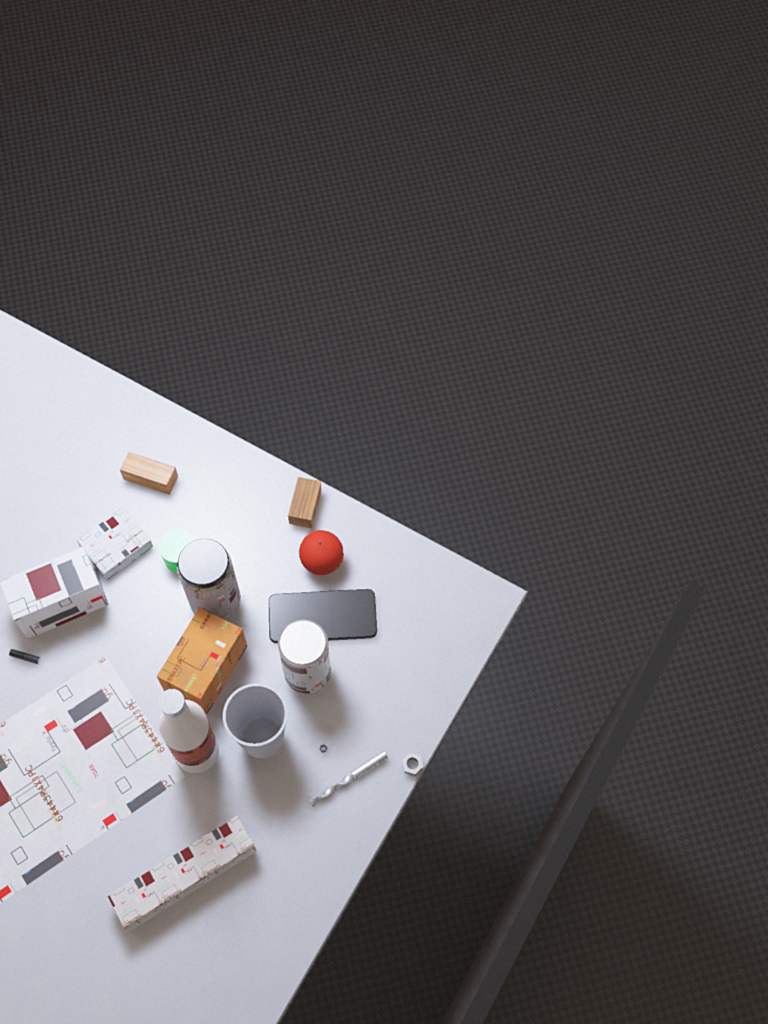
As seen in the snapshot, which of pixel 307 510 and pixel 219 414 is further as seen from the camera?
pixel 219 414

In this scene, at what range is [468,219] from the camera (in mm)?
3084

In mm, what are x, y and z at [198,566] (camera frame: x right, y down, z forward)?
(-247, 72, 1633)

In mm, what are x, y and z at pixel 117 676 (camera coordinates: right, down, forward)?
(-371, 229, 1711)

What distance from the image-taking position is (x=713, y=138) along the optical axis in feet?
10.511

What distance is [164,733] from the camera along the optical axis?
1.523 metres

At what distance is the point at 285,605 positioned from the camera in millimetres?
1749

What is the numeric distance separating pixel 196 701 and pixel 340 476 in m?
1.179

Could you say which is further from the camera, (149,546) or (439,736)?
(149,546)

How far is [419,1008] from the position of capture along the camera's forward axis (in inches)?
90.13

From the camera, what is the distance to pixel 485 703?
254.3 cm

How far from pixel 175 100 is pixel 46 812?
2200 mm

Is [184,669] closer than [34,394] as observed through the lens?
Yes

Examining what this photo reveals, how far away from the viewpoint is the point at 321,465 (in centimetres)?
278.1

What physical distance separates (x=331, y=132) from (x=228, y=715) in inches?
80.45

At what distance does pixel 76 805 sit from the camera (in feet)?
5.358

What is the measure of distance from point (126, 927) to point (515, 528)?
1415mm
